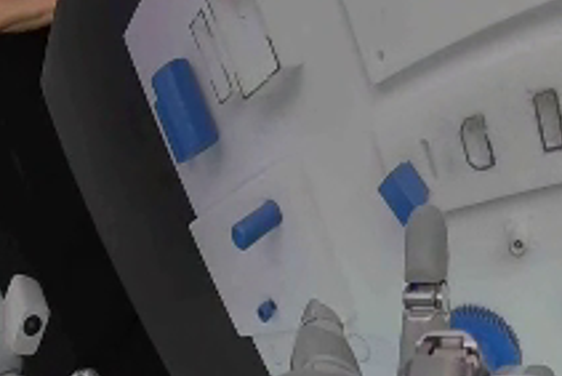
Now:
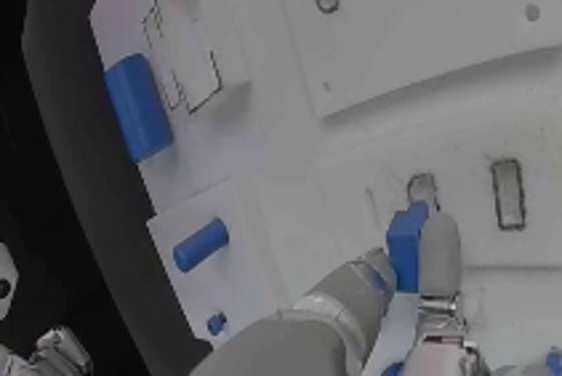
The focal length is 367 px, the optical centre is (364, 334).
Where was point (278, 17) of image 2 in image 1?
[329, 3]
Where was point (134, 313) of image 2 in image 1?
[167, 333]
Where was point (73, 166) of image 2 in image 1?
[101, 193]
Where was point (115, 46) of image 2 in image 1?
[155, 57]
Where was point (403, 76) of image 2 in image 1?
[451, 34]
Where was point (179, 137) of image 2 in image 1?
[225, 132]
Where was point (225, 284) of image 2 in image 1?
[275, 268]
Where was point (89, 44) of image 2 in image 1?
[123, 61]
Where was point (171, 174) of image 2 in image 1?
[216, 171]
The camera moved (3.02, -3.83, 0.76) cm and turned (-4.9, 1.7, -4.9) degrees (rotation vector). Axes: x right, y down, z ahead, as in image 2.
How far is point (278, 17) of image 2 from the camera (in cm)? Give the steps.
Match in image 1: (329, 3)
Lens distortion: too large to triangulate
Estimated depth ≈ 14.8 cm
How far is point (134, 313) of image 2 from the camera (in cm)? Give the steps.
Match in image 1: (167, 333)
Lens distortion: too large to triangulate
Estimated depth ≈ 42.4 cm
